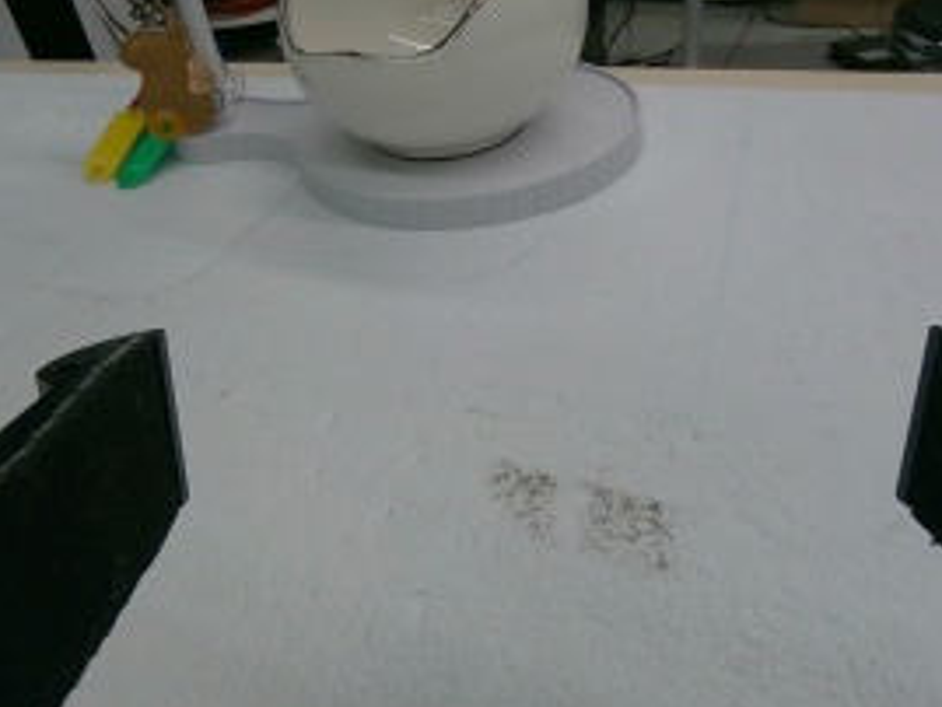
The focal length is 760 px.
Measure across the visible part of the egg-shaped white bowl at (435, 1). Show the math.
True span ≈ 12.8 cm
Edge pixels: (281, 33), (583, 33)
Span in the image = 583 - 281 = 302 px
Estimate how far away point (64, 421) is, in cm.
6.9
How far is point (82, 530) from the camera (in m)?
0.071
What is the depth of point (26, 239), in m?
0.363
